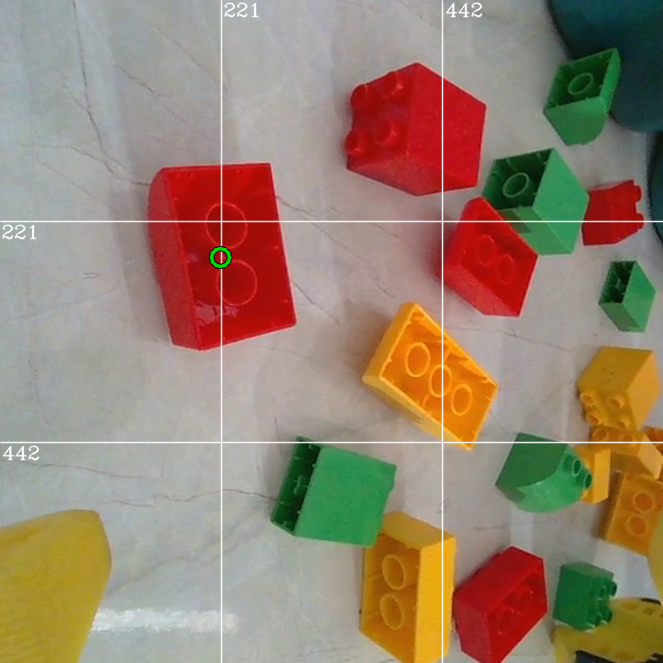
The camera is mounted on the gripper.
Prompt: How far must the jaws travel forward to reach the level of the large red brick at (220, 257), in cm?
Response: Approximately 7.5 centimeters

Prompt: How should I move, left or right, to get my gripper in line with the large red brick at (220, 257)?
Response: Left

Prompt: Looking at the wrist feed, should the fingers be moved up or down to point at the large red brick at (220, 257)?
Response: Up

